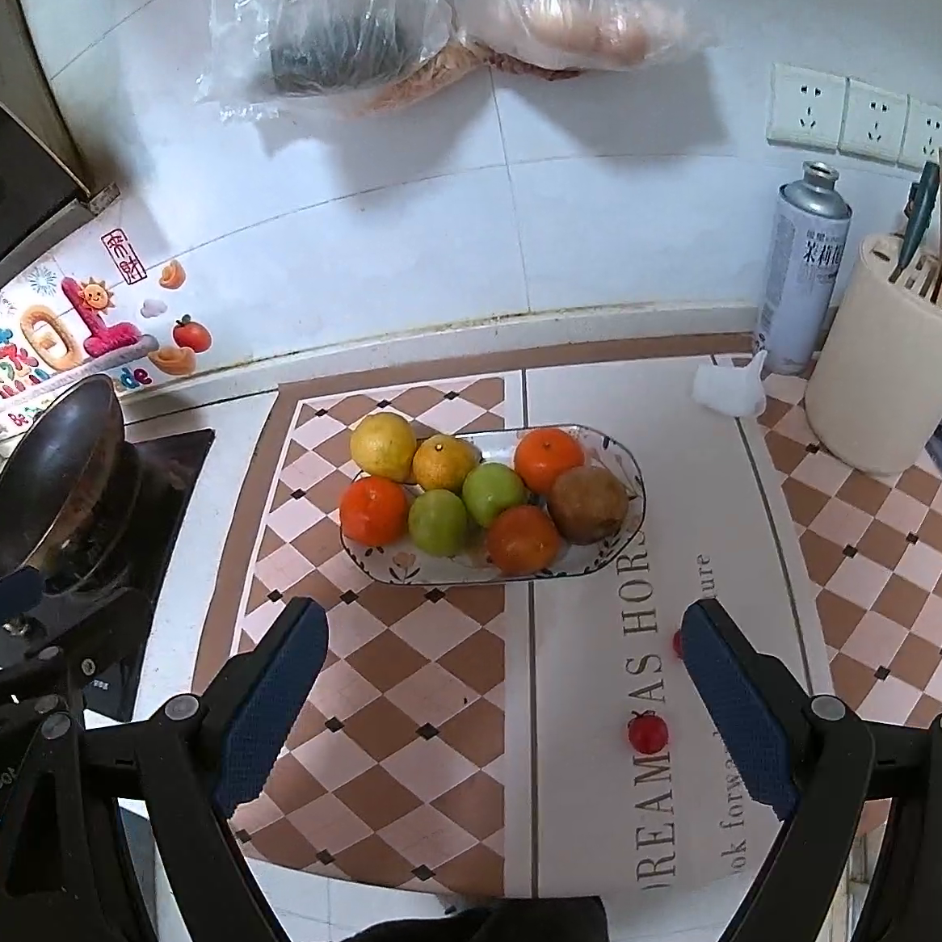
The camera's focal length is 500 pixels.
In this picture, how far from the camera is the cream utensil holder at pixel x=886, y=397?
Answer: 13.5in
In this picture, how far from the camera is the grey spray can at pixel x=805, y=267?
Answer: 15.4in
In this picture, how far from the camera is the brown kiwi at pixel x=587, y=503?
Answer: 14.7in
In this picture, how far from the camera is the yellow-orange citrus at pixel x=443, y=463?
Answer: 16.8in
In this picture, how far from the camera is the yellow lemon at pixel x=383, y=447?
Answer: 16.9in
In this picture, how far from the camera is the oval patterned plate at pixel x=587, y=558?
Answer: 15.7in
